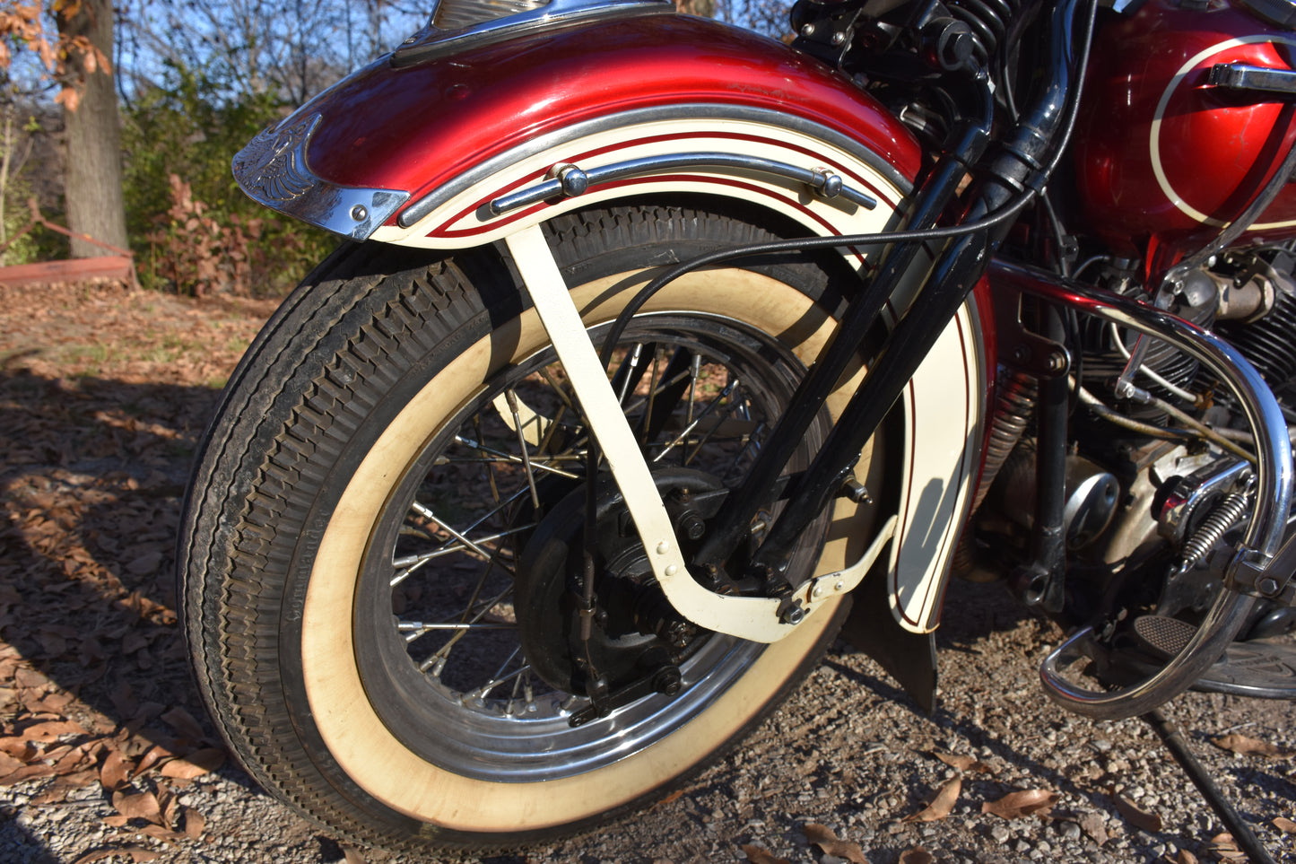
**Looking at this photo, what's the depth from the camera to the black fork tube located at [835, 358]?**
1294 millimeters

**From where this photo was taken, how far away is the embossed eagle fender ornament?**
1117 millimeters

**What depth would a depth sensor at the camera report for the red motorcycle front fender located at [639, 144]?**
1153 millimeters

